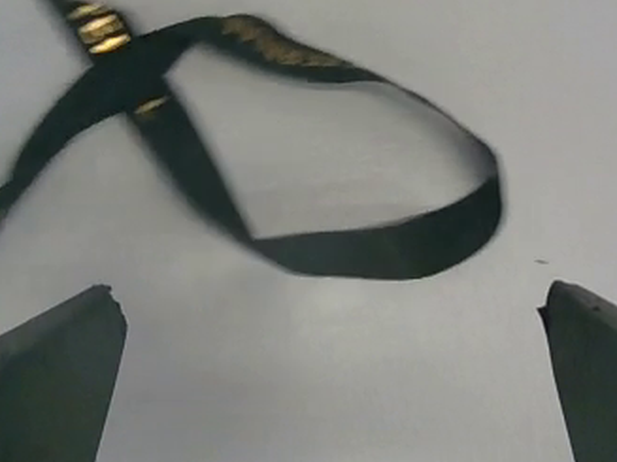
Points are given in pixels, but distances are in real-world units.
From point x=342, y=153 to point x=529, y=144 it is 9cm.
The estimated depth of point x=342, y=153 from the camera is 30cm.
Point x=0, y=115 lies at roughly 27cm from the camera.
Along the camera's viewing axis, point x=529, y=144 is 32cm out.
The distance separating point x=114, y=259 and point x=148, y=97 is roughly 6cm.
